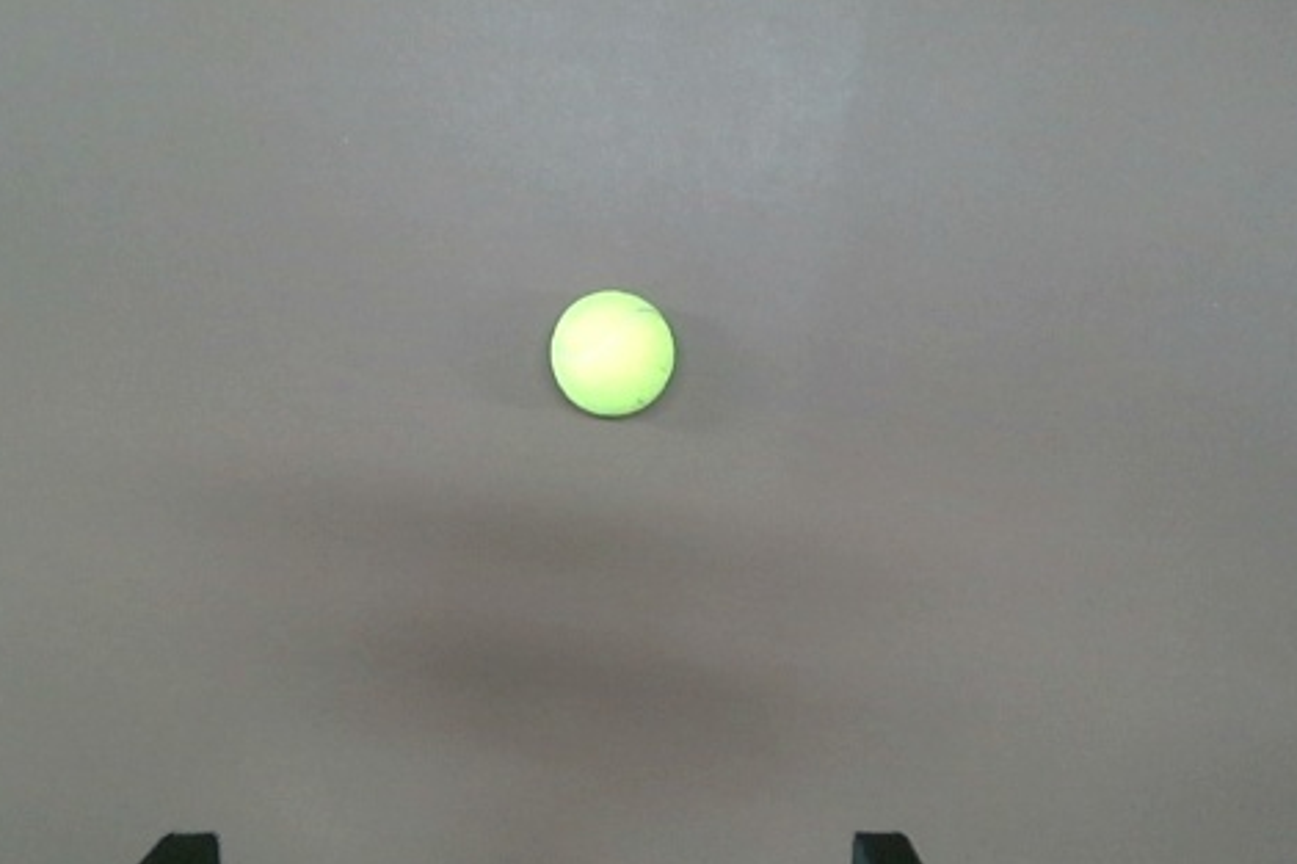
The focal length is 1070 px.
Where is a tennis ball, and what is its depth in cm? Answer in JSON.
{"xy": [614, 338], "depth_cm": 55.1}
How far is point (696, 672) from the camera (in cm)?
63.2
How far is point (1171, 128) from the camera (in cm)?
57.2
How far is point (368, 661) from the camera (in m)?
0.636
